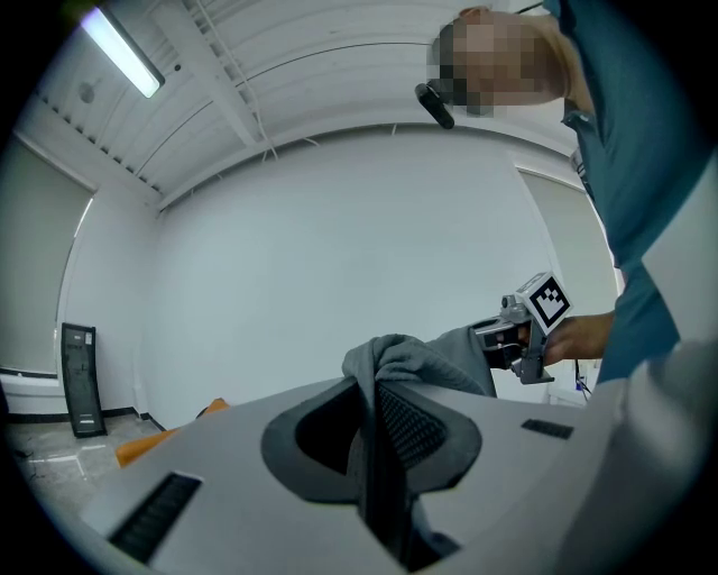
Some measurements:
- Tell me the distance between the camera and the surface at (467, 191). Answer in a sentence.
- I'd estimate 88.3cm.
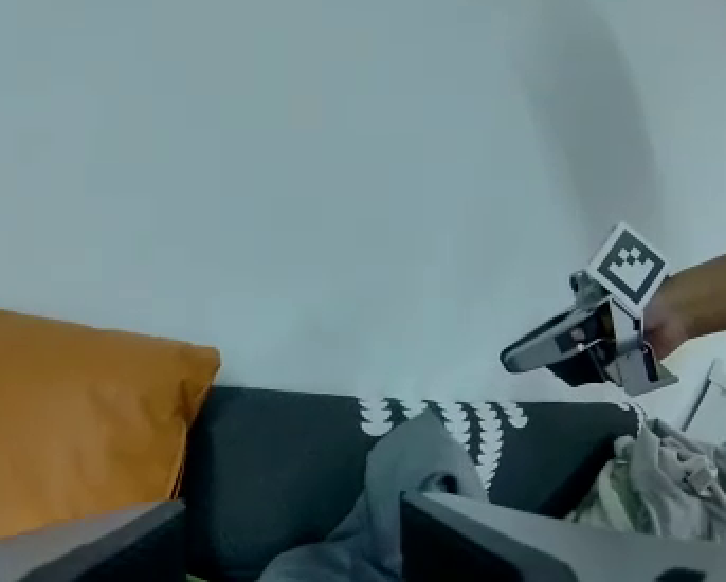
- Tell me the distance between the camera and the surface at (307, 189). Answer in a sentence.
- I'd estimate 43.5cm.
